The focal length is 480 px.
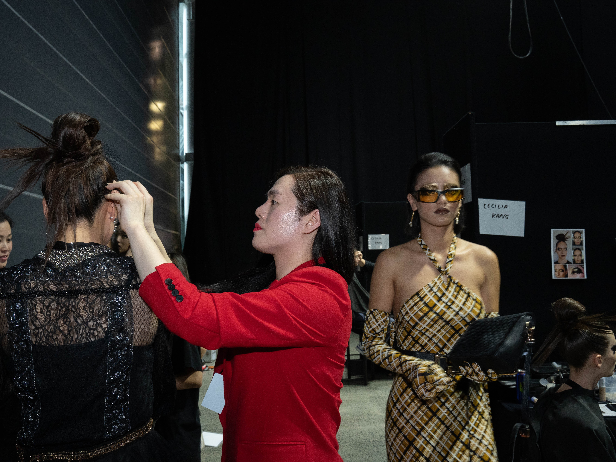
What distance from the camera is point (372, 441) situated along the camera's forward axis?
4.03 meters

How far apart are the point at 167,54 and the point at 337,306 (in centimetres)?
620

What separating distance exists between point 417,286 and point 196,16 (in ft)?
22.2

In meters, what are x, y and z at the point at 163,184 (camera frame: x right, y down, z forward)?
(-1.85, -0.59, 6.14)

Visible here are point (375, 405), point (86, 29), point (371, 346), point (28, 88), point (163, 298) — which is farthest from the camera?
point (375, 405)

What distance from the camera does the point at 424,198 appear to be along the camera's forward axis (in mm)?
2069

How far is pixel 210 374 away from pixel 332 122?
4118 millimetres

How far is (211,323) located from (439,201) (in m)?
1.31

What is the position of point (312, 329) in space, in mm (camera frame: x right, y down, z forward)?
(12, 234, 1146)

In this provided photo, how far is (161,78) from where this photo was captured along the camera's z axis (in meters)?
6.09

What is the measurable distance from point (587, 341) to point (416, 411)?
97cm

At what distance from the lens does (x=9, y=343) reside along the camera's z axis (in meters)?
1.12

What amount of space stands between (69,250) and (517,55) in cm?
800

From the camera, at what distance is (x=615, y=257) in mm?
2729

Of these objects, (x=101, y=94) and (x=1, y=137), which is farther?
(x=101, y=94)

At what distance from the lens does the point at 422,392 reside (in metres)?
1.65

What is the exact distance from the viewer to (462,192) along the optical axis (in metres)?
2.08

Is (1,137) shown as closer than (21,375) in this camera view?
No

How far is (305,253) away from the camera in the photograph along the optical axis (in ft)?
4.52

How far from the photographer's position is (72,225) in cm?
119

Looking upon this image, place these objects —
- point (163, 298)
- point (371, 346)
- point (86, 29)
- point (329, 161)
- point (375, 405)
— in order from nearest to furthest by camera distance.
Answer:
point (163, 298)
point (371, 346)
point (86, 29)
point (375, 405)
point (329, 161)

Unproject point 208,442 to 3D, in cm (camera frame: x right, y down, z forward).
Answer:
(-84, 179, 408)

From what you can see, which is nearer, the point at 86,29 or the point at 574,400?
the point at 574,400
